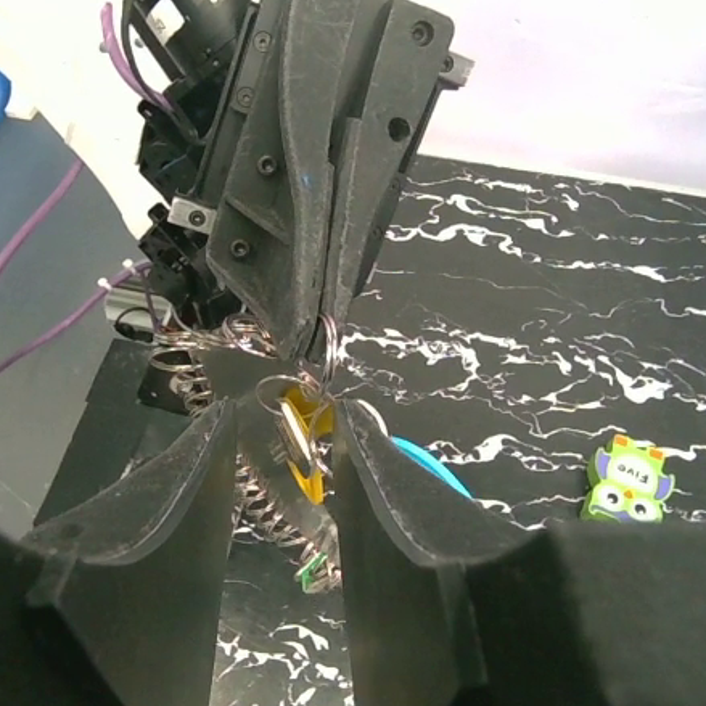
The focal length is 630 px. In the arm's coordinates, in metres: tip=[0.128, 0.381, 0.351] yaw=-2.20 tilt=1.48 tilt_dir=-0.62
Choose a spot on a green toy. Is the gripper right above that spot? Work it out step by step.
Green toy: at (631, 486)
Going straight down, the gripper lands at: (304, 648)
Error right in the picture ≈ 0.235 m
Error up in the picture ≈ 0.100 m
Picture right, in the arm's axes = (cos(yaw), sin(yaw)) = (cos(-2.20), sin(-2.20)) = (-0.589, -0.808)
Picture up, in the arm's axes = (-sin(yaw), cos(yaw)) = (0.808, -0.589)
Move = error right * picture right + error up * picture up = 0.235 * (-0.589, -0.808) + 0.100 * (0.808, -0.589) = (-0.058, -0.249) m
Target = tip + move = (0.128, 0.381) + (-0.058, -0.249) = (0.070, 0.132) m
Distance to move = sqrt((-0.058)^2 + (-0.249)^2) = 0.256 m
Lined up (within 0.02 m)? 0.256 >= 0.02, so no
